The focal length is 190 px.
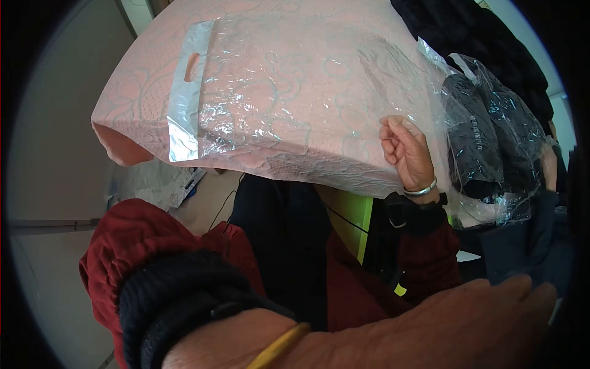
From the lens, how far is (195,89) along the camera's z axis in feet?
0.719

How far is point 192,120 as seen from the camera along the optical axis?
0.221 meters

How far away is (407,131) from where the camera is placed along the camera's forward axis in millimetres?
220

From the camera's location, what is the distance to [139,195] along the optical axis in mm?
770

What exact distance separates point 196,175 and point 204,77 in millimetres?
753

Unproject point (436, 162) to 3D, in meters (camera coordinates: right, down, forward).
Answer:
(0.302, -0.064, 0.314)

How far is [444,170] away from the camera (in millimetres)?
313

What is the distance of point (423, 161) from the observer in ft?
0.705

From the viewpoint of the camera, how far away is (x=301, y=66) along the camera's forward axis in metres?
0.266

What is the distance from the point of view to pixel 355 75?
28.8 centimetres

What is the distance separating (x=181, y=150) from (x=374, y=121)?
304mm

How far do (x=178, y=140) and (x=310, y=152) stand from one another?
0.193 meters

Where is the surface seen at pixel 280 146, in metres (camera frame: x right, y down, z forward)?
(-0.020, -0.066, 0.266)

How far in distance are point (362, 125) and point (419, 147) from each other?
100 mm

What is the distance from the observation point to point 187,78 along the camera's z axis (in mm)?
221

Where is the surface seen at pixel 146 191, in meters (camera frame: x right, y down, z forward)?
(-0.767, -0.009, 0.762)
